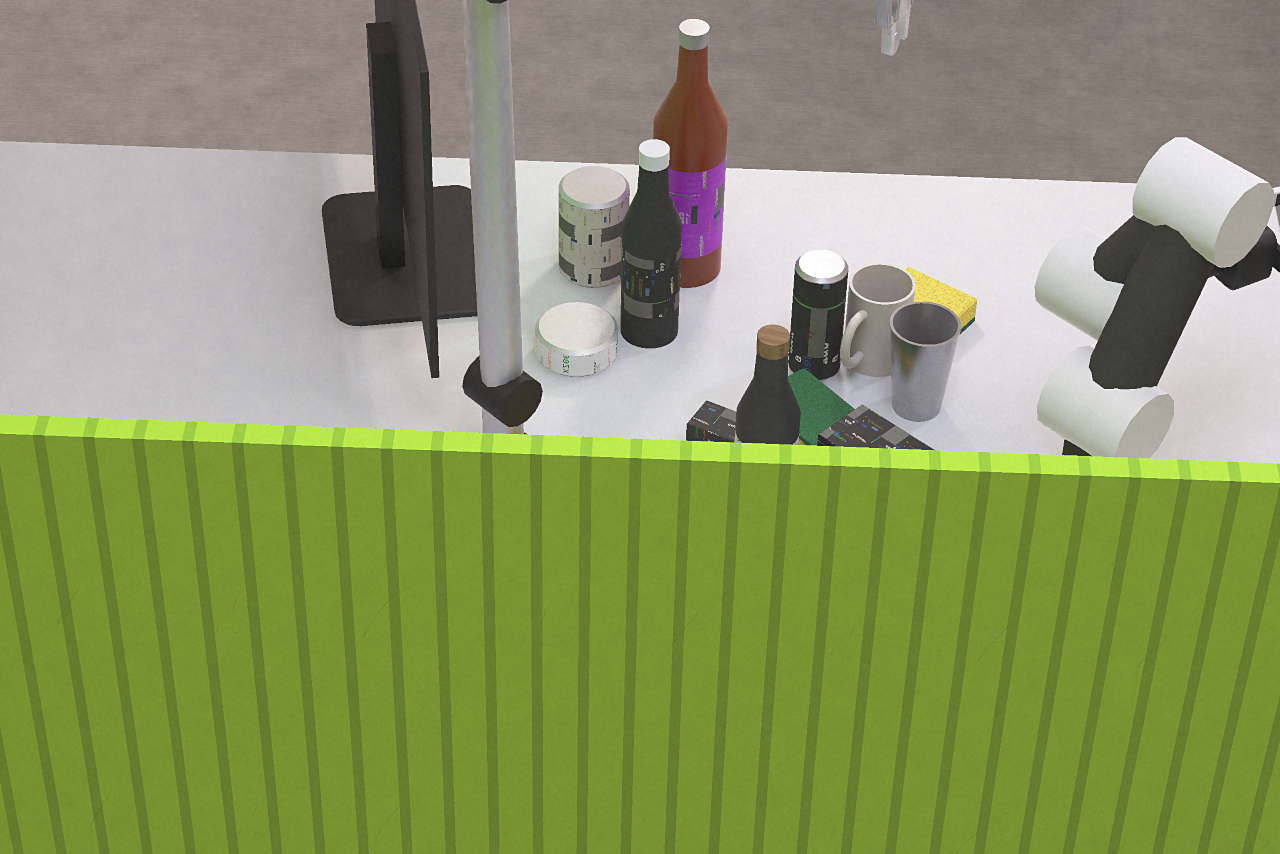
Judging from the image, how far is the point at column 551, row 465 from the bottle at column 695, row 156? Give it in meters. Number only.
Answer: 1.0
Camera distance of the bottle at column 695, row 156? Give it in meters. Number only.
Answer: 2.9
Which one's nearer, the point at column 267, row 68 or the point at column 643, row 173?
Answer: point at column 643, row 173
